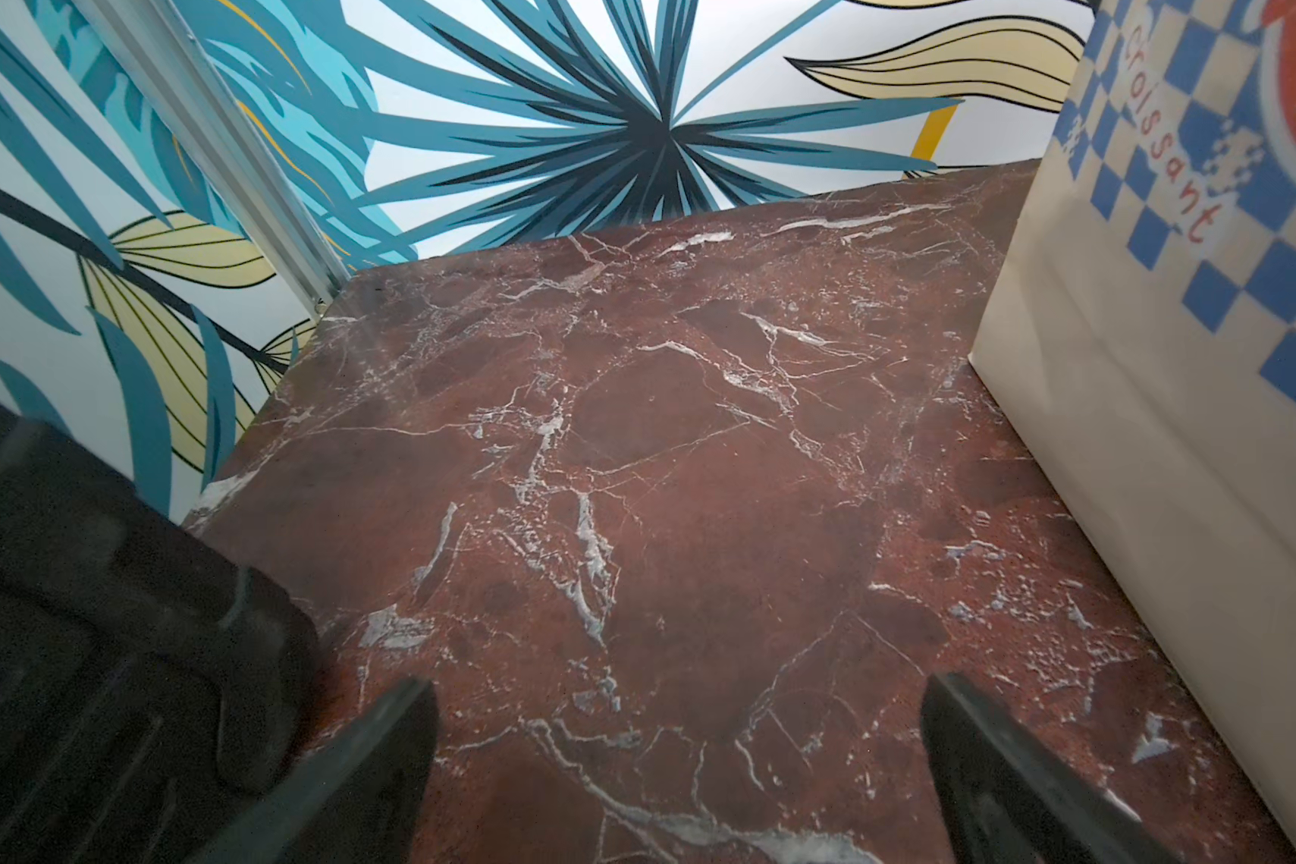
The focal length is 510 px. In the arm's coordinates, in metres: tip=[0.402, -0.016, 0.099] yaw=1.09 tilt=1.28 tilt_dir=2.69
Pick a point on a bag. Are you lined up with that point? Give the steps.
Bag: pixel (1191, 347)
Spot straight below the gripper: (709, 802)
Error right in the image ≈ 0.128 m
Error up in the image ≈ 0.066 m
Image right, in the arm's axes = (cos(yaw), sin(yaw)) = (cos(1.09), sin(1.09)) = (0.462, 0.887)
Image up, in the arm's axes = (-sin(yaw), cos(yaw)) = (-0.887, 0.462)
Move = error right × image right + error up × image up = 0.128 × (0.462, 0.887) + 0.066 × (-0.887, 0.462) = (0.001, 0.144) m
Goal = tip + move = (0.402, -0.016) + (0.001, 0.144) = (0.403, 0.128) m
Length of the move = √(0.001² + 0.144²) = 0.144 m
Lined up (within 0.02 m)? 0.144 ≥ 0.02, so no
